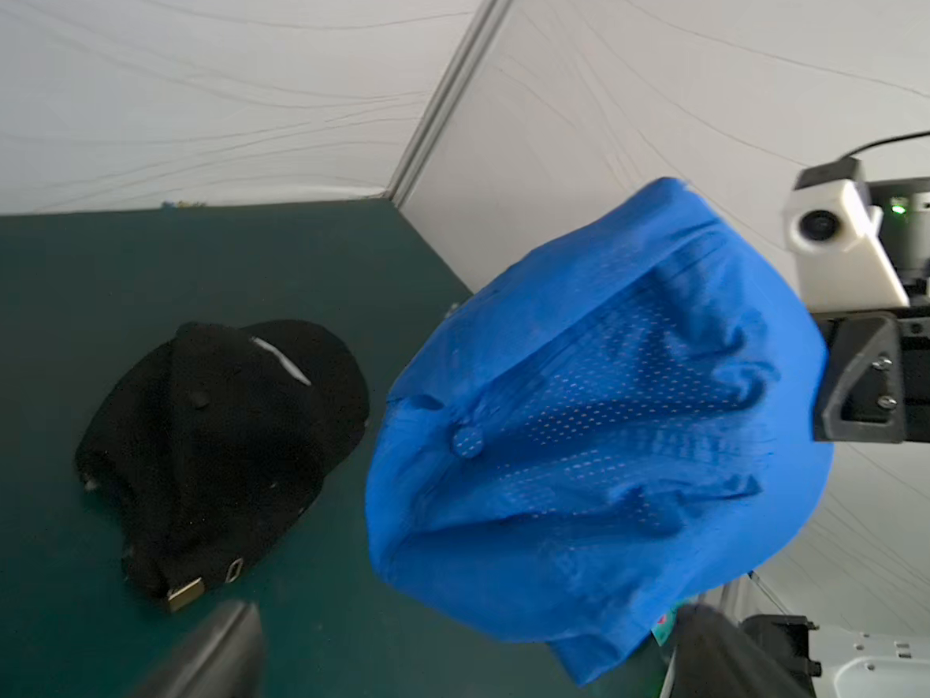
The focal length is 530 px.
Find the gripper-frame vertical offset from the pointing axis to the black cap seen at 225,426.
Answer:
down 5.5 inches
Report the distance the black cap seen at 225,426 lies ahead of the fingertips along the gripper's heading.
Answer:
9.8 inches
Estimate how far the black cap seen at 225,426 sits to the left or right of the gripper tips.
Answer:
left 6.8 inches
